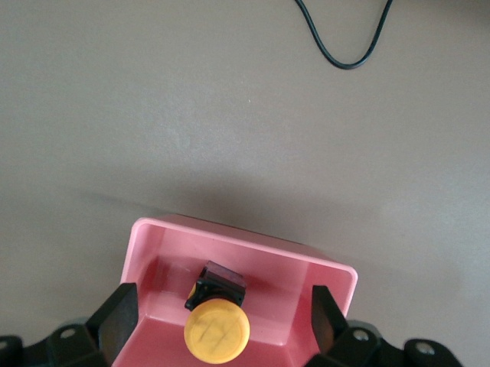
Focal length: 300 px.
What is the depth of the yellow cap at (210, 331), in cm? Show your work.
True size ≈ 3.8 cm
Edges: (184, 331), (249, 331)
Size in pixels = 249 − 184 = 65 px
Depth = focal length × true size / size in pixels = 300 × 3.8 / 65 = 17.5 cm
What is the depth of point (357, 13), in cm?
24.7
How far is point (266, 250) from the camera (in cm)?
19.0
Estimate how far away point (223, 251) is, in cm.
25.1
